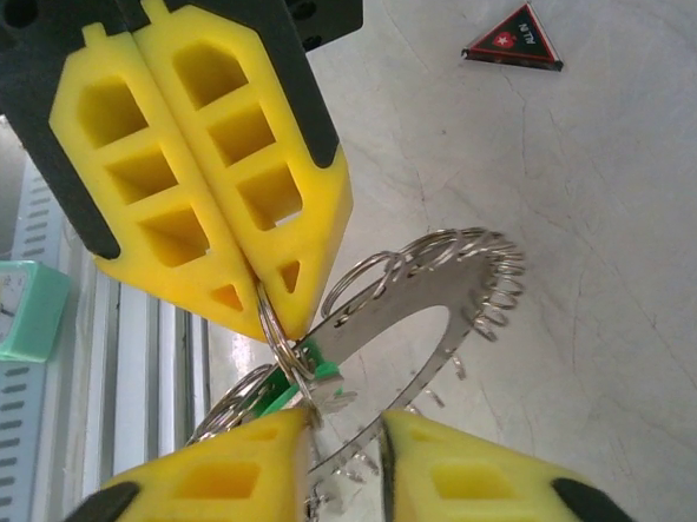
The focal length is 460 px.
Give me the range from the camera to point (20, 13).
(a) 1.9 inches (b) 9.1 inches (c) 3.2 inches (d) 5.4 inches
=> (c) 3.2 inches
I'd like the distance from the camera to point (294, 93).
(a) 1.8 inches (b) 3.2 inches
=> (b) 3.2 inches
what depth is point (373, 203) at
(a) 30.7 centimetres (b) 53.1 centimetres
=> (a) 30.7 centimetres
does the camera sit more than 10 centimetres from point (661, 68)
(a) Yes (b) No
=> (a) Yes
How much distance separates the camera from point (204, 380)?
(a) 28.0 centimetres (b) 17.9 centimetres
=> (a) 28.0 centimetres
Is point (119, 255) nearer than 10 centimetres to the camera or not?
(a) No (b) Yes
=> (b) Yes
